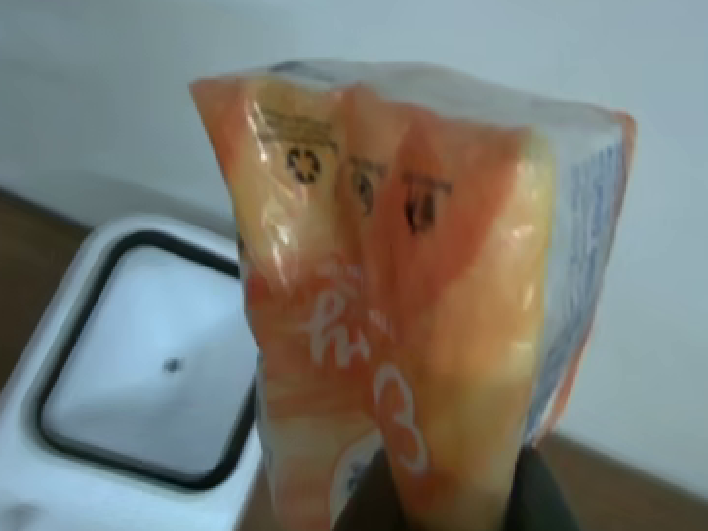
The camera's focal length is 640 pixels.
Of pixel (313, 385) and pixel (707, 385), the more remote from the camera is pixel (707, 385).
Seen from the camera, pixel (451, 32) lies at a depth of 19.6cm.
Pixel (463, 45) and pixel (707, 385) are 21.5cm apart.
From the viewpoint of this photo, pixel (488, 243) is 6.5cm away.
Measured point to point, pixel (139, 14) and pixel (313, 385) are 18.2cm apart.
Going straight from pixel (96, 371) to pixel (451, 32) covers 17.0cm.
